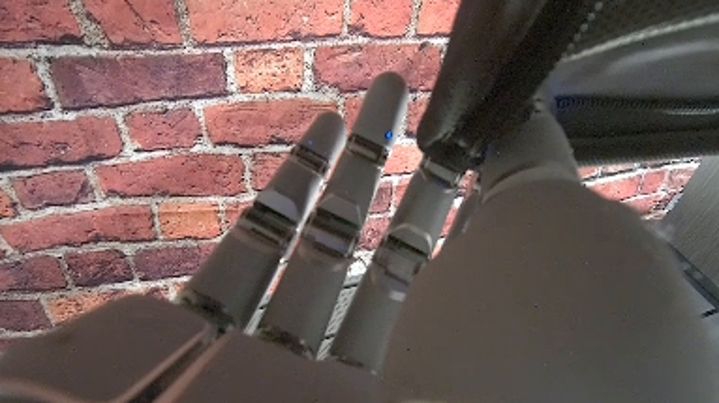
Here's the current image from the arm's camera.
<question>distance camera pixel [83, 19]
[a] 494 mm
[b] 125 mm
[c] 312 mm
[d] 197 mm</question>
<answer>a</answer>
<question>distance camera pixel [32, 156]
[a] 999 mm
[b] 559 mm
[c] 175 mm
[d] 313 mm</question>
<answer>b</answer>
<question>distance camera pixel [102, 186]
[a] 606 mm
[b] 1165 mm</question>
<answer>a</answer>
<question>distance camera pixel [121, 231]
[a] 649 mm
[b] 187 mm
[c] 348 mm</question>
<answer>a</answer>
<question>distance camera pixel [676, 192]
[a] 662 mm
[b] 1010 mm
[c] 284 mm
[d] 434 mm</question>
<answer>b</answer>
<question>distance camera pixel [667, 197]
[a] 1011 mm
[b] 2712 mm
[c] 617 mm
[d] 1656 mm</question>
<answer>a</answer>
